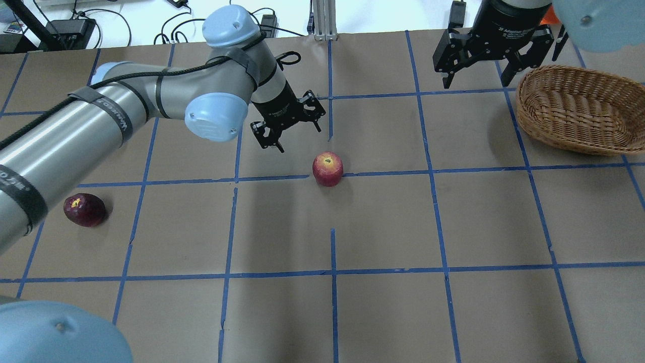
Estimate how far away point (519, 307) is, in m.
0.740
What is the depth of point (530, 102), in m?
0.920
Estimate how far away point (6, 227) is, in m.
0.315
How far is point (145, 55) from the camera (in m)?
1.091
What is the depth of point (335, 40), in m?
1.052
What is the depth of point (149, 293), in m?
0.789
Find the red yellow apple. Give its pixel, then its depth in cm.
(327, 166), 83.1 cm
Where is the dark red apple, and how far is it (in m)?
(87, 210), 0.808 m
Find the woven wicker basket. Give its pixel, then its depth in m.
(587, 111), 0.900 m
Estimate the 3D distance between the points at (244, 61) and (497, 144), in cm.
68.7
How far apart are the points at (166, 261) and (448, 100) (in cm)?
82.3
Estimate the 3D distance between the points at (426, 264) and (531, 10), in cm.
53.2
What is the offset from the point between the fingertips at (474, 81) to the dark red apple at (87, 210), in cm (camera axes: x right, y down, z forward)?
-78.5, 22.7, 24.2
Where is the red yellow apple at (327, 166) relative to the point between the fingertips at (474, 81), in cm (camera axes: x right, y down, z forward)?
-23.3, 12.5, 26.4
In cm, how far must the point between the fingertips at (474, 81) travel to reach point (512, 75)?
5.5
